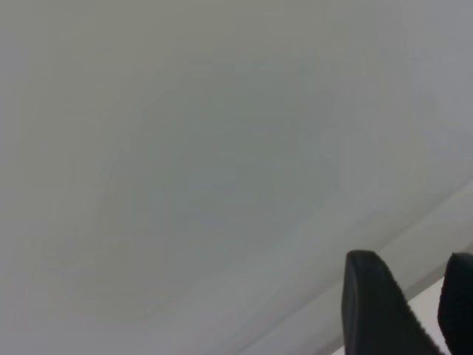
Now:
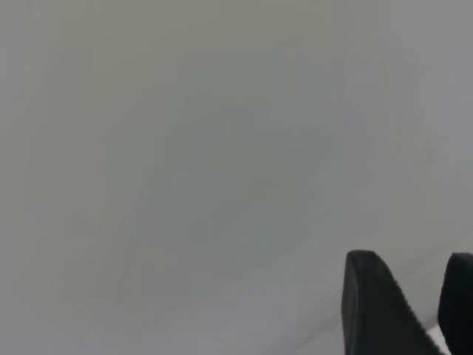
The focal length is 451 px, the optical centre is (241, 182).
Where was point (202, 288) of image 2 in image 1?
[180, 262]
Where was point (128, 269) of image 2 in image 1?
[96, 247]
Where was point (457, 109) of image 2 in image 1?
[447, 51]
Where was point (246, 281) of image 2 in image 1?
[228, 251]
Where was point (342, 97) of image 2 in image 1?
[319, 44]
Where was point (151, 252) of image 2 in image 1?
[119, 227]
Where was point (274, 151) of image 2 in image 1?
[247, 110]
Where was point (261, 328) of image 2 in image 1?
[248, 299]
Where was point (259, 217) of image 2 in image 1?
[236, 183]
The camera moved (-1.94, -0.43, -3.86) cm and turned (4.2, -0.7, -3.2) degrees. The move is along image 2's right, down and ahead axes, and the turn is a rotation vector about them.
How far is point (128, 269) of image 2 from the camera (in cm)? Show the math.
Match in image 1: (96, 247)
Lens distortion: small
Without the rotation = (96, 247) rotated by (-4.2, 0.7, 3.2) degrees = (96, 273)
Shift in x = 96 - 128 = -32 px
Pixels from centre = 96 - 241 = -145 px
Depth = (focal length × move right - pixels from centre × move ahead) / shift = (451 × (-1.94) - (-145) × (-3.86)) / (-32) = (-874.94 - 559.7) / (-32) = -1434.64 / (-32) = 44.8 cm
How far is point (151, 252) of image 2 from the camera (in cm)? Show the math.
Match in image 1: (119, 227)
Lens distortion: small
Without the rotation = (119, 227) rotated by (-4.2, 0.7, 3.2) degrees = (121, 254)
Shift in x = 121 - 151 = -30 px
Pixels from centre = 121 - 241 = -120 px
Depth = (focal length × move right - pixels from centre × move ahead) / shift = (451 × (-1.94) - (-120) × (-3.86)) / (-30) = (-874.94 - 463.2) / (-30) = -1338.14 / (-30) = 44.6 cm
